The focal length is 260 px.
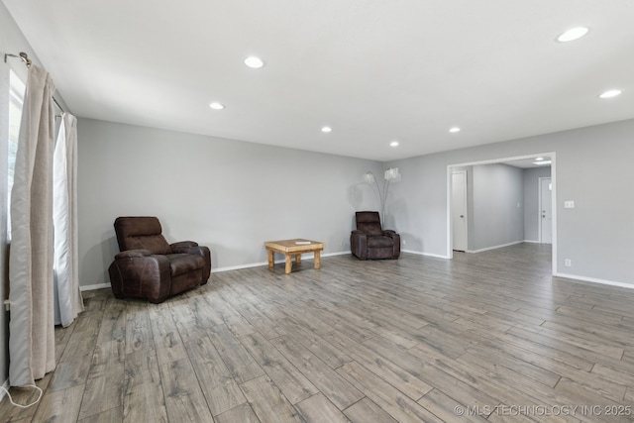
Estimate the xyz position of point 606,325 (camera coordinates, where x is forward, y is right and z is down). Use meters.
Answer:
(2.55, 2.82, 1.11)

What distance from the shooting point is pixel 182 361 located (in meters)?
2.01

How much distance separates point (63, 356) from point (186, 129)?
3.36 metres

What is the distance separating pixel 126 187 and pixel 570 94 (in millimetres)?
5931

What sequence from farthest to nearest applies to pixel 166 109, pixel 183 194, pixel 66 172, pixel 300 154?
pixel 300 154 → pixel 183 194 → pixel 166 109 → pixel 66 172

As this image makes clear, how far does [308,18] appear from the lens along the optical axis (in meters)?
1.77

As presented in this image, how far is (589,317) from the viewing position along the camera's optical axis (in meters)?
2.74

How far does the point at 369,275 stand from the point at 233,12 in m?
3.92

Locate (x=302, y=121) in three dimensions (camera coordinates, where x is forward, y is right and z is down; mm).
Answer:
(3889, -213, -1335)

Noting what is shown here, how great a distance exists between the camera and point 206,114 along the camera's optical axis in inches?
142

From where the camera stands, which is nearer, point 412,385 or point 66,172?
point 412,385

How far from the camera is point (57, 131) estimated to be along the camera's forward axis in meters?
2.95

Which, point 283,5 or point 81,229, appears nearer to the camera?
point 283,5

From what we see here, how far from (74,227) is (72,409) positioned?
1984 millimetres

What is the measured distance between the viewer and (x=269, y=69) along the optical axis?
7.94 feet

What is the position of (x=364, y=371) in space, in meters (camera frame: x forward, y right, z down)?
(1.86, 0.33, 1.13)

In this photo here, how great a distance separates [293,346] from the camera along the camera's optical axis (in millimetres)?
2215

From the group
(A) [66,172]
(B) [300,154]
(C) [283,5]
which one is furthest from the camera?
(B) [300,154]

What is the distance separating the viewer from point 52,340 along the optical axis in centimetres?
188

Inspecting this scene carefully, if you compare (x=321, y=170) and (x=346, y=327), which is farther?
(x=321, y=170)

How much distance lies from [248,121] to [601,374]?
173 inches

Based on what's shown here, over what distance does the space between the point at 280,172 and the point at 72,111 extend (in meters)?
3.25

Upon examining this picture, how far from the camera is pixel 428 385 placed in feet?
5.59
